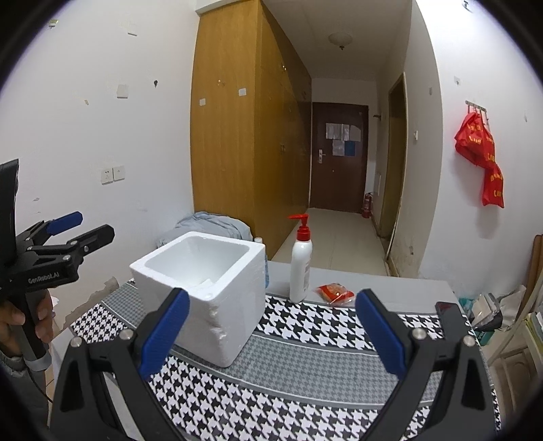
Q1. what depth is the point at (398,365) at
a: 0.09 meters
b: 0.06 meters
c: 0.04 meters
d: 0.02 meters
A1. b: 0.06 meters

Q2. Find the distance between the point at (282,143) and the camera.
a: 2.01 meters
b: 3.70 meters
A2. a: 2.01 meters

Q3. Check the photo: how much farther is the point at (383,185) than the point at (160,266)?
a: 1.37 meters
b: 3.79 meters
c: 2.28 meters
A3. c: 2.28 meters

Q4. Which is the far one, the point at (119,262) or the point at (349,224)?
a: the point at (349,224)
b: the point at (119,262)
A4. a: the point at (349,224)

